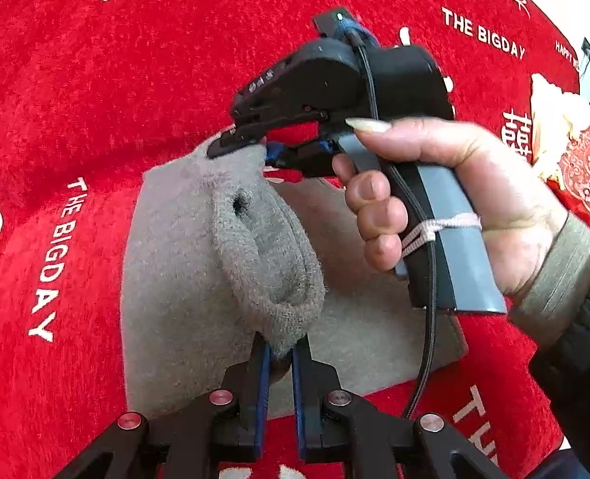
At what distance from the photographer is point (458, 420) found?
19.0 centimetres

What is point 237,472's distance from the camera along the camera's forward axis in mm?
150

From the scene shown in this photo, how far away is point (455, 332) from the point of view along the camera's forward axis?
0.735 ft

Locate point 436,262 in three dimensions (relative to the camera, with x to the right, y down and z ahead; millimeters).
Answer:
(59, 9, 115)

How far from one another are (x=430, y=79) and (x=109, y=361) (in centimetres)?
28.1

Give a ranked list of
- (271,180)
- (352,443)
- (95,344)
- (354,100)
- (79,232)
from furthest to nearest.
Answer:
(271,180) → (79,232) → (95,344) → (354,100) → (352,443)

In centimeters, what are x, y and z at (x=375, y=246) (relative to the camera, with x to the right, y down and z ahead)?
(3.7, 0.3, 13.2)

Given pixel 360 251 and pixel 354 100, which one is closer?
pixel 354 100

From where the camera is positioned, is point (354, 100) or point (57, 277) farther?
point (57, 277)

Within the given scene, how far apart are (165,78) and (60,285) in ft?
0.899

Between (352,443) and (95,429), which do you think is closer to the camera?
(352,443)

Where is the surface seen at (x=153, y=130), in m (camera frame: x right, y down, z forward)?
(-0.183, -0.146, 0.339)

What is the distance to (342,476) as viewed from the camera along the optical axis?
0.508ft

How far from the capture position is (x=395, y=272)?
132mm

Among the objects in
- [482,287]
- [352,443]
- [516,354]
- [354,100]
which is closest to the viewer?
[352,443]

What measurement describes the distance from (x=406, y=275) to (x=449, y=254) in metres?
0.024

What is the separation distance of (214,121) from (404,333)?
0.332m

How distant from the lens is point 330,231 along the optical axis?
32.1 centimetres

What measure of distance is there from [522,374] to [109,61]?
60.7cm

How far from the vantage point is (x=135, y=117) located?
1.048ft

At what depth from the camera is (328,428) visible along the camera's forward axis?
0.068 m

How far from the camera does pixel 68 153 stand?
12.10 inches

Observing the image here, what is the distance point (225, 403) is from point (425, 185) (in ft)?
0.394
